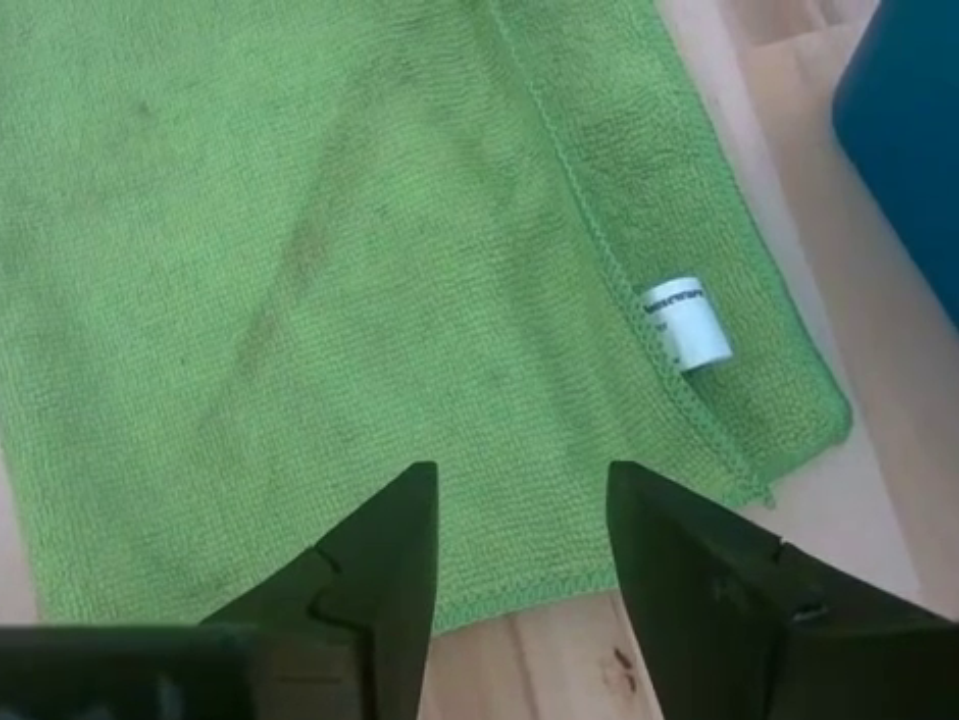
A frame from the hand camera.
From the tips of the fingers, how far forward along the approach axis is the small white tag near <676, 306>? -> 6.1 cm
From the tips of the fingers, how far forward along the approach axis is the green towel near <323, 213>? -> 9.4 cm
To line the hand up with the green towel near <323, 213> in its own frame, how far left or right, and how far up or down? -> left 4.9 cm and up 3.2 cm
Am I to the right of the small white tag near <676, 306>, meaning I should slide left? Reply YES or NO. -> NO
